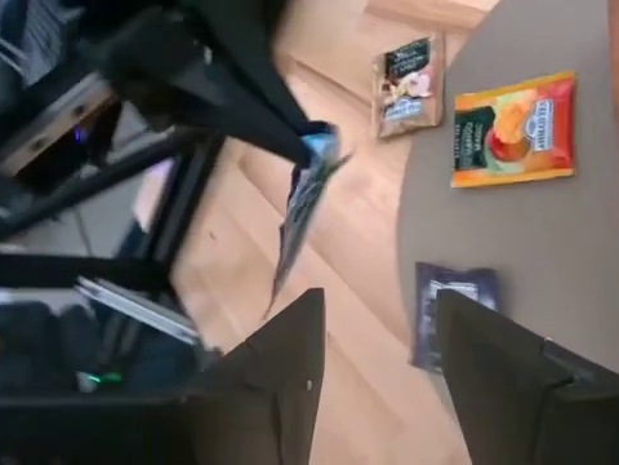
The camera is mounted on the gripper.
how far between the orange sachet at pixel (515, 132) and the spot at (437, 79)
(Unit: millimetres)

81 millimetres

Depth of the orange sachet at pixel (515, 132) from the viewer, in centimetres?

25.4 centimetres

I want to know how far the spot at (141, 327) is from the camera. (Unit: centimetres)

62.0 centimetres

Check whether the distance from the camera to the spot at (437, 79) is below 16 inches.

yep

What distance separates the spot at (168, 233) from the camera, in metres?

0.578 metres

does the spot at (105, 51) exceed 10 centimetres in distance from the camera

yep

